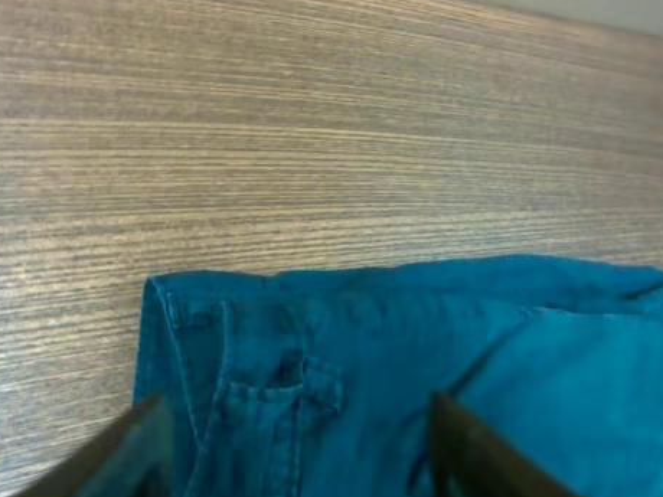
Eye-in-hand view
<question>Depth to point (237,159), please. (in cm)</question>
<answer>Its depth is about 18.4 cm.</answer>
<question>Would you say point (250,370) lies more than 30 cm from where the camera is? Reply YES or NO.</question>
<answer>NO</answer>
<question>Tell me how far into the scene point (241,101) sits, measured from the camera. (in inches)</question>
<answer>Around 7.6 in.</answer>
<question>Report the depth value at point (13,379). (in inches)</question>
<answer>It's roughly 5.1 in from the lens.</answer>
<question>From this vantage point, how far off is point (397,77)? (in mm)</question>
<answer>Point (397,77) sits about 237 mm away.</answer>
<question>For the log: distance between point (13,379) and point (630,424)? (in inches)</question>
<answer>9.4 in or so.</answer>
